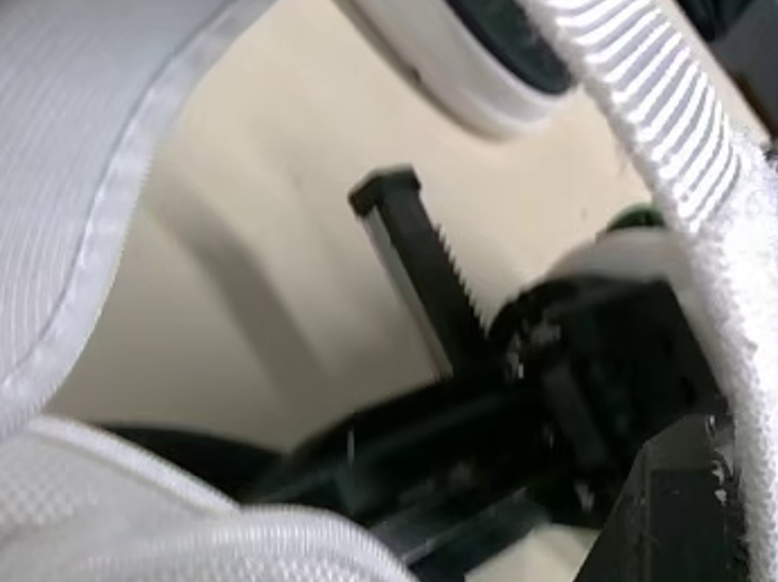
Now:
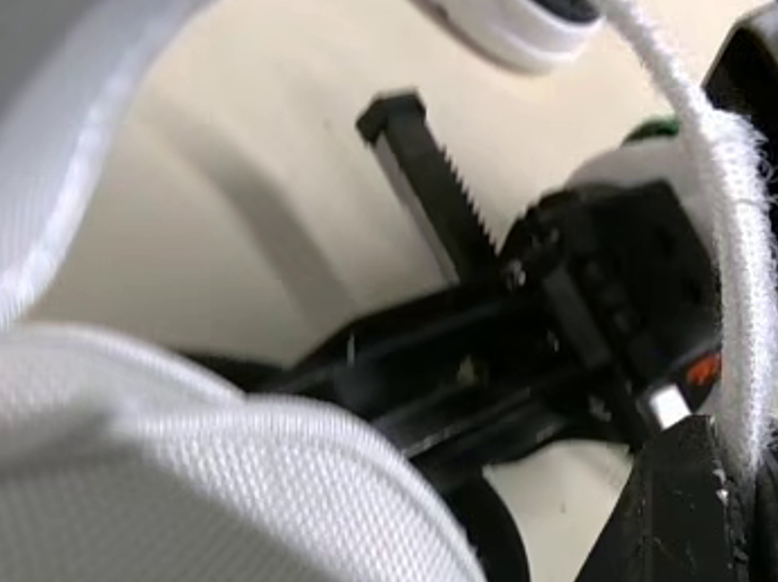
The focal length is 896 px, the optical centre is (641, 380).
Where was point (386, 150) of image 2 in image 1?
[379, 226]
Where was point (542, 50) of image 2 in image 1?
[509, 117]
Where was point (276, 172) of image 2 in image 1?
[249, 235]
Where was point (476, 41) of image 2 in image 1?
[447, 105]
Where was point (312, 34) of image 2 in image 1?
[290, 93]
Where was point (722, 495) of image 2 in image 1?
on the gripper
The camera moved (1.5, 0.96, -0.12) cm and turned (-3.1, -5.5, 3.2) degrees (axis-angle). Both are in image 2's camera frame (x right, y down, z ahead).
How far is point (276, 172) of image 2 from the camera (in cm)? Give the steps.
Match in image 1: (249, 235)
Lens distortion: small
With the camera's turn undone = (249, 235) rotated by (3.1, 5.5, -3.2) degrees = (336, 210)
Shift in x = 336 - 276 = 60 px
Pixels from centre = 336 - 641 = -305 px
Depth = (focal length × move right - pixels from centre × move ahead) / shift = (896 × 1.5 - (-305) × (-0.12)) / 60 = (1344 - 36.6) / 60 = 1307.4 / 60 = 21.8 cm
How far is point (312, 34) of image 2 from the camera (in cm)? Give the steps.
Match in image 1: (290, 93)
Lens distortion: small
With the camera's turn undone = (290, 93) rotated by (3.1, 5.5, -3.2) degrees = (364, 67)
Shift in x = 364 - 312 = 52 px
Pixels from centre = 364 - 641 = -277 px
Depth = (focal length × move right - pixels from centre × move ahead) / shift = (896 × 1.5 - (-277) × (-0.12)) / 52 = (1344 - 33.24) / 52 = 1310.76 / 52 = 25.2 cm
